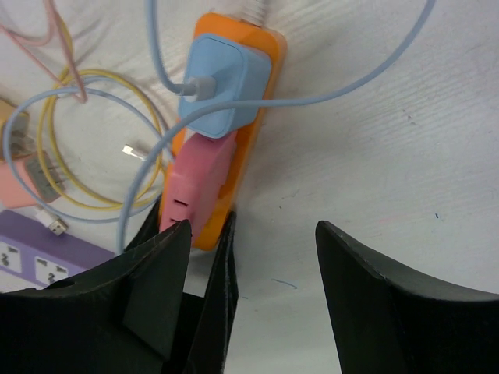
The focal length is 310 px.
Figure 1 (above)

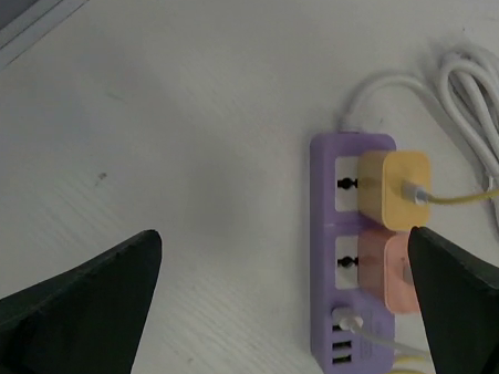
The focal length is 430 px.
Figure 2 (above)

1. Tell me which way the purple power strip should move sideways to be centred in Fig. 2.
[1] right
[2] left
2
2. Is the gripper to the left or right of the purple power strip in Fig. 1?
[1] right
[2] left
1
